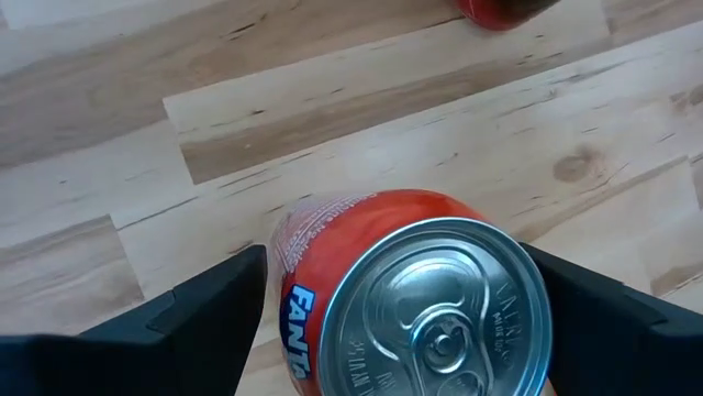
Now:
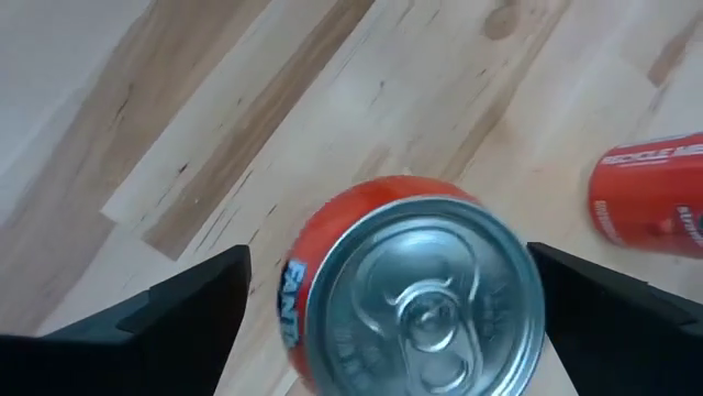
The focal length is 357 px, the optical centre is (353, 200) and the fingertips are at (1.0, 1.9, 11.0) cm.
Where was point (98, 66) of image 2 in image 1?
out of view
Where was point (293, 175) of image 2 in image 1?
[342, 179]
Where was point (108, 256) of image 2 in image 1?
[139, 141]
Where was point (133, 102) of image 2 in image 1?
[254, 31]
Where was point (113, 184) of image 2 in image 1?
[190, 84]
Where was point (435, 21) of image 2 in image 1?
[522, 135]
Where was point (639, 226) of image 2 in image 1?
out of view
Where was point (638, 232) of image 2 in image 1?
out of view
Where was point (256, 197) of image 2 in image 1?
[300, 177]
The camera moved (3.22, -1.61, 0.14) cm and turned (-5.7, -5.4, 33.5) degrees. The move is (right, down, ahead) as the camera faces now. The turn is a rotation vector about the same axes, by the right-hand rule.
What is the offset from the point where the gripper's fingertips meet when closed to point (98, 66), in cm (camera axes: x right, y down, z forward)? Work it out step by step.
Same point in image 1: out of view, so can't triangulate
Depth ≈ 17.6 cm
Right of the camera ≈ -12.8 cm
Down from the camera ≈ -6.7 cm
Offset = (right, down, depth) − fingertips = (-12.8, -6.7, 17.6) − (1.0, 1.9, 11.0) = (-13.8, -8.6, 6.6) cm
Would the fingertips close on that exact spot? no
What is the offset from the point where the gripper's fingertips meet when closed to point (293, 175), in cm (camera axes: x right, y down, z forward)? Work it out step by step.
Same point in image 1: (342, 179)
Lens distortion: small
With the camera's turn undone = (342, 179) rotated by (5.7, 5.4, -33.5) degrees = (354, 145)
Shift in x = 354 − 293 = 61 px
Pixels from centre = 354 − 353 = 1 px
Depth = (focal length × move right − pixels from centre × move ahead) ÷ shift = (357 × 3.22 − 1 × 0.14) ÷ 61 = (1149.54 − 0.14) ÷ 61 = 1149.4 ÷ 61 = 18.8 cm
Right of the camera = (x − centre x) × depth ÷ focal length = (293 − 353) × 18.8 ÷ 357 = -3.2 cm
Down from the camera = (y − centre y) × depth ÷ focal length = (175 − 200) × 18.8 ÷ 357 = -1.3 cm
Offset = (right, down, depth) − fingertips = (-3.2, -1.3, 18.8) − (1.0, 1.9, 11.0) = (-4.2, -3.2, 7.8) cm
Would the fingertips close on that exact spot? no
